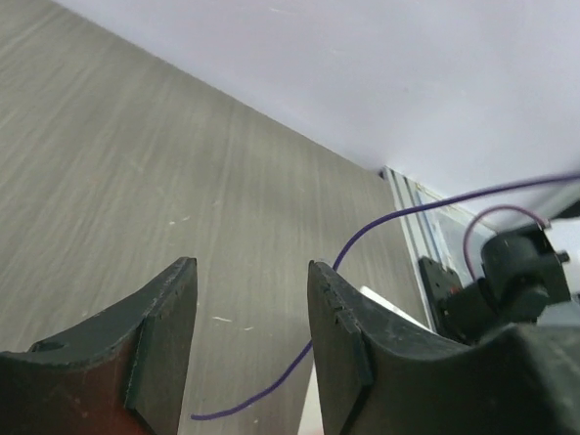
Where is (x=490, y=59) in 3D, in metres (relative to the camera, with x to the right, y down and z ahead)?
(0.293, -0.233, 0.640)

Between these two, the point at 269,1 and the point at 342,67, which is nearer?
the point at 269,1

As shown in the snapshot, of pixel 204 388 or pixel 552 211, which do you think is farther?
pixel 552 211

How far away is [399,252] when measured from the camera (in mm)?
598

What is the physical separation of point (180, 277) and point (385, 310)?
58 mm

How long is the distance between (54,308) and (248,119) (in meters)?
0.402

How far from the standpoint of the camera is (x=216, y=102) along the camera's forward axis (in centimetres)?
59.7

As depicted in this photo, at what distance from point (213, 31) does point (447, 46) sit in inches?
13.31

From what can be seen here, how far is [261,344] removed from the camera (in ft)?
1.197

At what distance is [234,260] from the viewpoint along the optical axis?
41.2 cm

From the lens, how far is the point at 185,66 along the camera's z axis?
0.623 metres

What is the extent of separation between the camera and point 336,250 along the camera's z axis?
517mm

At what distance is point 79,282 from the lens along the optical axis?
0.307 metres

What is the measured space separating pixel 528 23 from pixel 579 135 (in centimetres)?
23.1

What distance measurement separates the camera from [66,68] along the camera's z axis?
0.460 metres

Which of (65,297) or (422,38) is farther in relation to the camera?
(422,38)

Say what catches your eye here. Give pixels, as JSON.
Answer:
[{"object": "cable", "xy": [367, 226]}]

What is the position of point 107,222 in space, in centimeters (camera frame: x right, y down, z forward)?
(-15.9, 0.4, 35.5)
